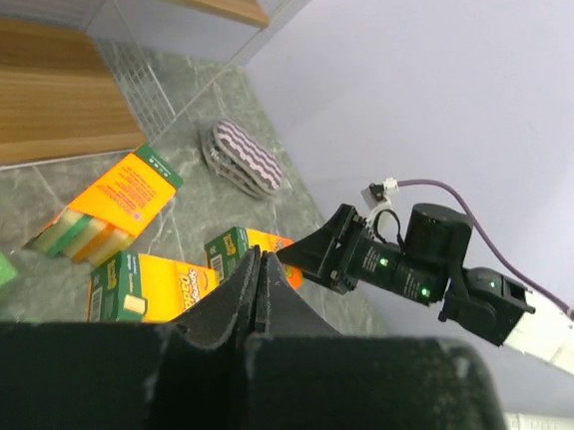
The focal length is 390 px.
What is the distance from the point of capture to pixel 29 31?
0.47 metres

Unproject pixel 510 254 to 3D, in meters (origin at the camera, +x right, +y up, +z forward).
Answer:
(0.408, -0.073, 0.717)

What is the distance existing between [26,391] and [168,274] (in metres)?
0.39

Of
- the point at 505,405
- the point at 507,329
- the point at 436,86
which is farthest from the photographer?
the point at 505,405

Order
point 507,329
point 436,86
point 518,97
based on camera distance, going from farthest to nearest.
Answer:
point 436,86
point 518,97
point 507,329

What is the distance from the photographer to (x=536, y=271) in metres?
0.70

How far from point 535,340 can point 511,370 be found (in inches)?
16.32

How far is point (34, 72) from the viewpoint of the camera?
451 millimetres

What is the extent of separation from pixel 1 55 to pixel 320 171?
1.945 feet

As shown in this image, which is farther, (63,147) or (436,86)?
(436,86)

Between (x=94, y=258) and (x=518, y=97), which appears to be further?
(x=518, y=97)

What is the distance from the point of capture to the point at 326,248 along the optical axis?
1.678 ft

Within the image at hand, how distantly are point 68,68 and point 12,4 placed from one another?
85 millimetres

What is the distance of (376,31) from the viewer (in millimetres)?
750

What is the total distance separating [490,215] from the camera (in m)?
0.72

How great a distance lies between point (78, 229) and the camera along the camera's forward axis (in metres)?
0.35

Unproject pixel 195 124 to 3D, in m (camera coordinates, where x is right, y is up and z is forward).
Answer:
(-0.157, 0.155, 0.661)

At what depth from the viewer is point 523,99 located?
0.66 m

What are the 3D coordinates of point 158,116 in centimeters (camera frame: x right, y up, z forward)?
(-20.0, 15.4, 60.1)

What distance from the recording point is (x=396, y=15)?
2.388 ft

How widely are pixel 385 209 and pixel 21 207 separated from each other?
0.43 metres

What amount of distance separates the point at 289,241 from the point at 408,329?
1.360ft

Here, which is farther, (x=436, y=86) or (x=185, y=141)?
(x=436, y=86)
